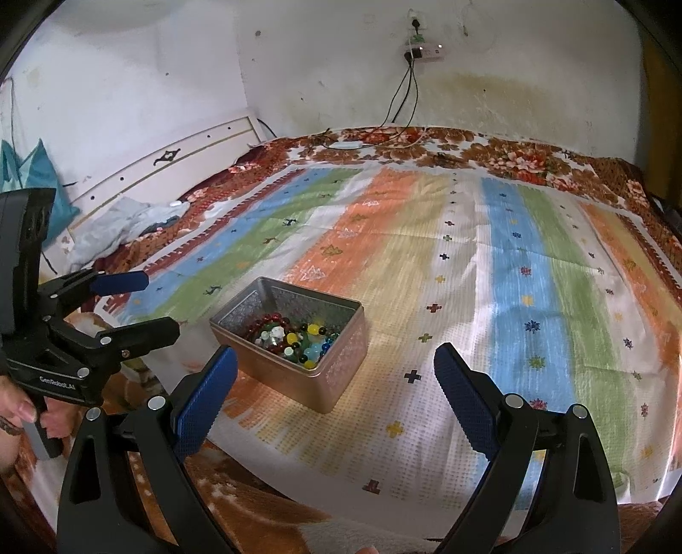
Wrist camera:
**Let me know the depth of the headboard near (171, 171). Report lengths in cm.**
88.1 cm.

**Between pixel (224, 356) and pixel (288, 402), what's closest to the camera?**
Pixel (224, 356).

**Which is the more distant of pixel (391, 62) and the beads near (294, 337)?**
Pixel (391, 62).

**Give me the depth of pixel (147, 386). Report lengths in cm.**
18.7 cm.

